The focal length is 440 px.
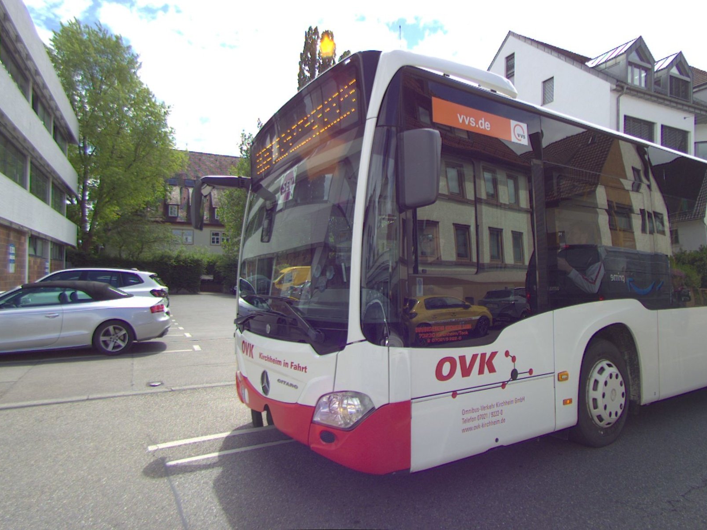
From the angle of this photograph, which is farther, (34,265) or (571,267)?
(34,265)

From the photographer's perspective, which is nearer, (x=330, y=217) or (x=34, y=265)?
(x=330, y=217)

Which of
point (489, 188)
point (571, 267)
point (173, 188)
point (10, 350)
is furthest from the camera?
point (173, 188)

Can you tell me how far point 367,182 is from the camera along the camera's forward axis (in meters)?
3.71

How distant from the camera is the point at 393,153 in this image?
10.4 ft

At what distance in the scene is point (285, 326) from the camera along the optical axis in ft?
15.1

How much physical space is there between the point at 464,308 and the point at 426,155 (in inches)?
46.0

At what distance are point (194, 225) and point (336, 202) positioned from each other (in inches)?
2288

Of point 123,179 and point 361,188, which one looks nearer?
point 361,188

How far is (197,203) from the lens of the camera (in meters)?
58.1

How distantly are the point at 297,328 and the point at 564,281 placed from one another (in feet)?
7.83

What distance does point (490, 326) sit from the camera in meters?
3.10

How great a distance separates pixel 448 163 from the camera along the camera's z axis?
9.97 ft

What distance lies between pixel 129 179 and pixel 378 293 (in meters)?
40.6

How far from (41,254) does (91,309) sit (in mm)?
20827

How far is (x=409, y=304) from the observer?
113 inches

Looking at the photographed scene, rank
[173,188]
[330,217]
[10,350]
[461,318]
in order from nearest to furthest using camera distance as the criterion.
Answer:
[461,318] → [330,217] → [10,350] → [173,188]

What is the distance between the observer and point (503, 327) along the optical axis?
3.21 meters

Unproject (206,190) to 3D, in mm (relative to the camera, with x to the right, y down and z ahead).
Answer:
(-20938, -10293, 61575)

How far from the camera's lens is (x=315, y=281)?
469 cm

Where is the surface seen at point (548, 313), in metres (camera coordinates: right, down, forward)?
(1.59, 0.38, 3.60)

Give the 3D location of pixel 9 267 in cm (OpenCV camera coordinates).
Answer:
(-1503, 10, 1860)

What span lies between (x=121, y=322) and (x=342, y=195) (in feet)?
20.7
